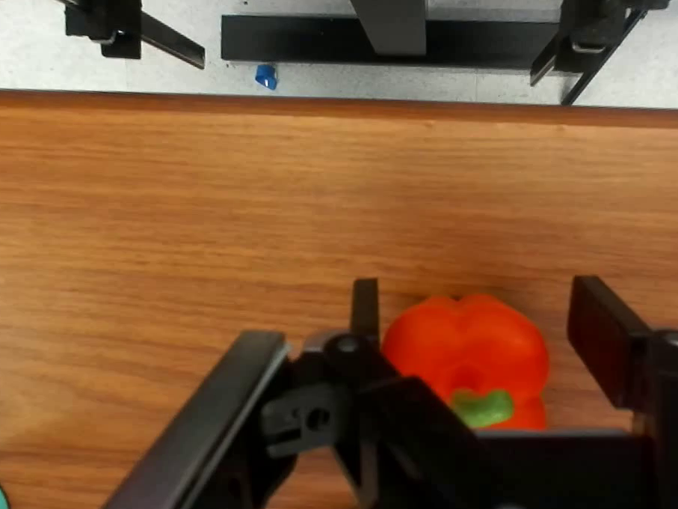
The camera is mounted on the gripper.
the orange-red bell pepper at <462, 340> depth - 14 centimetres
the point at <348, 147> or the point at <204, 480> nearer camera - The point at <204, 480>
nearer item, the point at <460, 198> vs the point at <51, 471> - The point at <460, 198>
the point at <223, 471> distance from viewpoint - 9 centimetres
the point at <549, 453> observed depth - 9 centimetres
the point at <389, 34> distance to camera - 75 centimetres
Euclidean distance the point at <223, 471> to the orange-red bell pepper at <462, 340> - 8 centimetres
